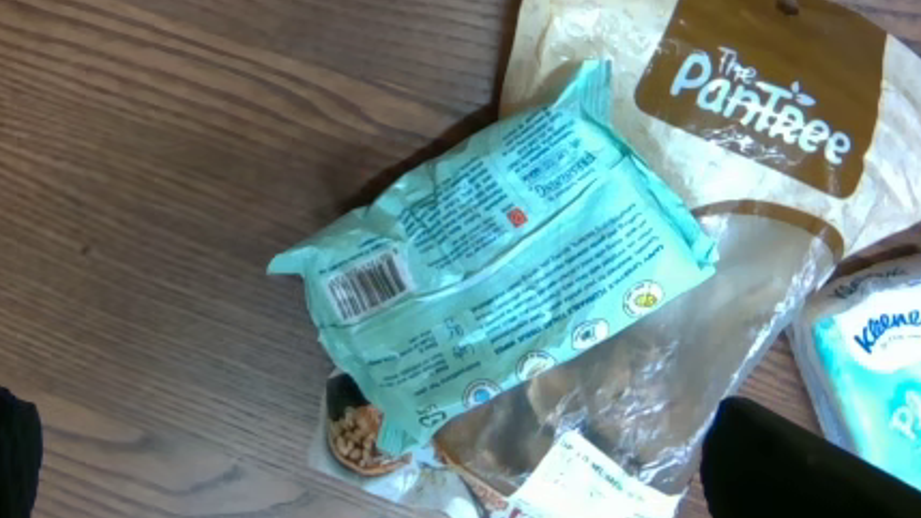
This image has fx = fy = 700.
Prompt: The small Kleenex pack at pixel 892,332: left or right of the hand?
Response: right

Prompt: What's the lateral misalignment of the brown PanTree pouch relative to the jaws?
Response: right 12.9 centimeters

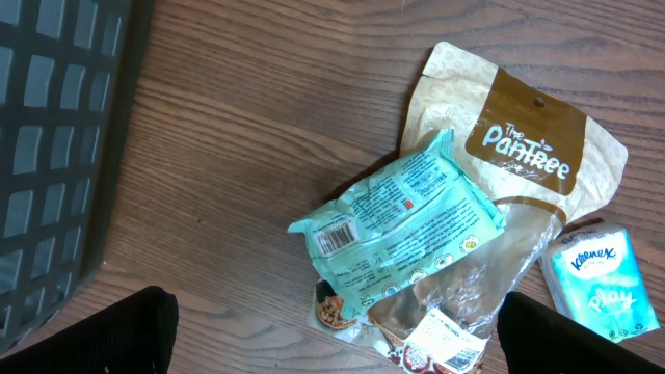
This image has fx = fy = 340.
Prompt: The teal packet at pixel 414,216: left or right of the hand?
Response: right

Prompt: What's the lateral misalignment of the small Kleenex pack at pixel 587,260 relative to the jaws?
Response: right 16.9 centimeters

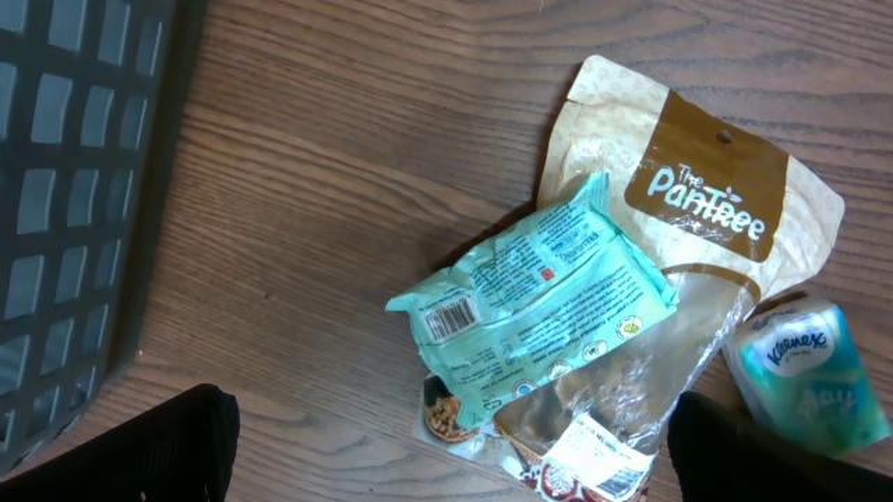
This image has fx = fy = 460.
Prompt: The teal packet at pixel 556,290: left or right of the hand?
Response: right

